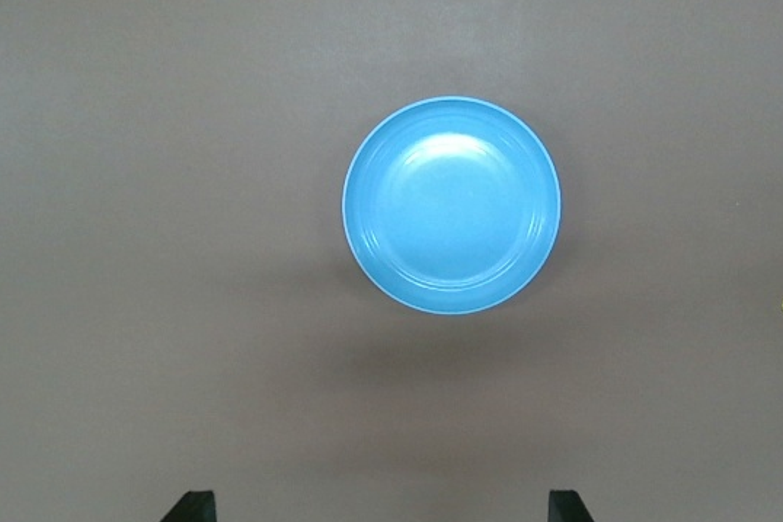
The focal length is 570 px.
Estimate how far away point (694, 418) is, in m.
0.584
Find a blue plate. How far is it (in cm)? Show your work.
Pixel: (451, 188)
Endpoints: (451, 96), (451, 313)
Size in pixels = 313 - 96 = 217 px
Actual size ≈ 19.6 cm
Depth = focal length * actual size / size in pixels = 570 * 19.6 / 217 = 51.5 cm
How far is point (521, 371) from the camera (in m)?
0.574
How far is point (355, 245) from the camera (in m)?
0.520
